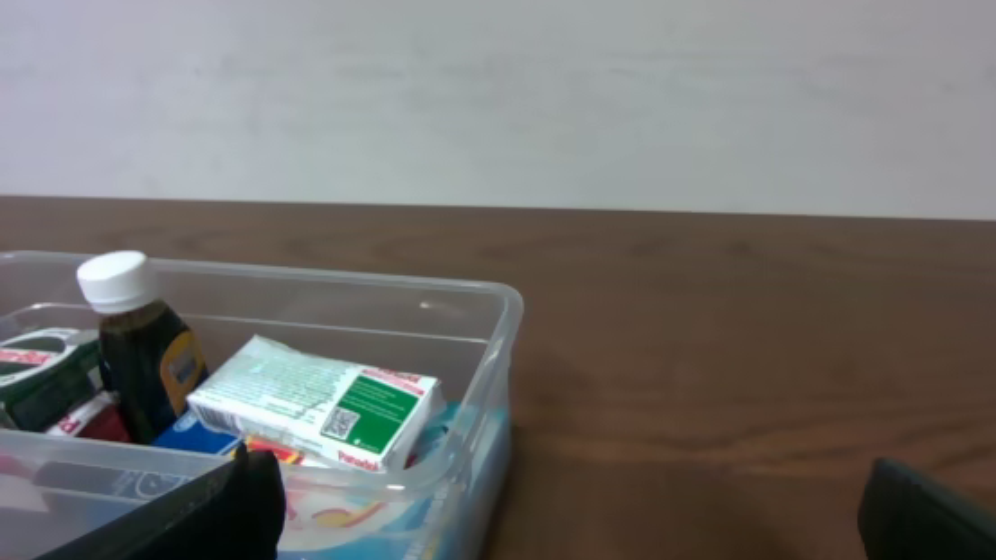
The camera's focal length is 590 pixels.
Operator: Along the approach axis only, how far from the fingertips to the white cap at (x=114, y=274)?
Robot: Roughly 17.8cm ahead of the tips.
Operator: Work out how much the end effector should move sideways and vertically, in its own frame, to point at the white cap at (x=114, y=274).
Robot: Shift 21.7cm to the left and 3.7cm down.
